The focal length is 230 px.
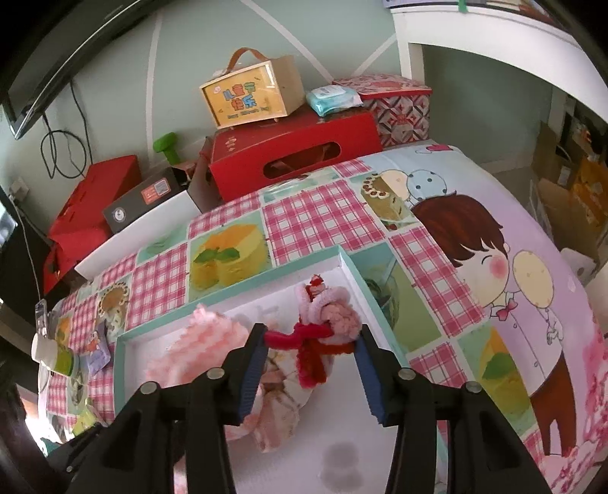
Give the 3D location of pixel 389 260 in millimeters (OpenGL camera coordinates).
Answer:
(81, 7, -225)

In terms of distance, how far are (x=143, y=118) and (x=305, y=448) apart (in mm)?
769

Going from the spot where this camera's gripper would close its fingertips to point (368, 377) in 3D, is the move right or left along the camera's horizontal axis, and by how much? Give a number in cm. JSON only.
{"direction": "right", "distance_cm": 2.3}

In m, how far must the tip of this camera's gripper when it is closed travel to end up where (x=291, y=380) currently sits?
0.056

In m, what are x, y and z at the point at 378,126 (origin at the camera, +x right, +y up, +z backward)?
(0.159, 0.321, -0.442)

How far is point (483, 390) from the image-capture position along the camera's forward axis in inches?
2.27

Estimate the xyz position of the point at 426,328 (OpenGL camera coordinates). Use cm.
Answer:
(10.1, -5.1, -17.6)

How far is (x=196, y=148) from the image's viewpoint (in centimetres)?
54.6

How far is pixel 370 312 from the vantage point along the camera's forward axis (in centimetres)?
18.4

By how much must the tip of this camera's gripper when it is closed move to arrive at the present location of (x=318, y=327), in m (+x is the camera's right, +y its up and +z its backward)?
(0.004, 0.009, 0.022)

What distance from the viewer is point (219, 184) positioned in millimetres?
389

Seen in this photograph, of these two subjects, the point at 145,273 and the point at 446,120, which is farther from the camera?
the point at 446,120

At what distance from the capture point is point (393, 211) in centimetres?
25.8

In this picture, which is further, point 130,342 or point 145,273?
point 145,273

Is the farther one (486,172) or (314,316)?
(486,172)

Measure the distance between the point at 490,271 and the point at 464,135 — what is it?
84.8 cm

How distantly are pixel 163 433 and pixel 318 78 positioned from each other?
716mm

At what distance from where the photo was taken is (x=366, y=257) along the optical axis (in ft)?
0.765

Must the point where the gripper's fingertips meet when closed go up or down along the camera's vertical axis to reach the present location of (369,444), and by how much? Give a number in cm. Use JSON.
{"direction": "down", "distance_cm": 9.5}

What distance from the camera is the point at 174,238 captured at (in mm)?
328

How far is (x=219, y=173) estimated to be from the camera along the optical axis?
1.249ft

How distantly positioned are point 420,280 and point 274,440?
184 mm

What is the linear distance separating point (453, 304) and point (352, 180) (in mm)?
211

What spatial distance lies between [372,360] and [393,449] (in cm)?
11.4

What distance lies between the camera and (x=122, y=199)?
0.325 metres

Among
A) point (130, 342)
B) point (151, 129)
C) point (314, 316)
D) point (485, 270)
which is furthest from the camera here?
point (151, 129)

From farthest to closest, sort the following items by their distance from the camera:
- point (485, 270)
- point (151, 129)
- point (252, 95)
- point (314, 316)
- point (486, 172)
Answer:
1. point (151, 129)
2. point (252, 95)
3. point (486, 172)
4. point (485, 270)
5. point (314, 316)
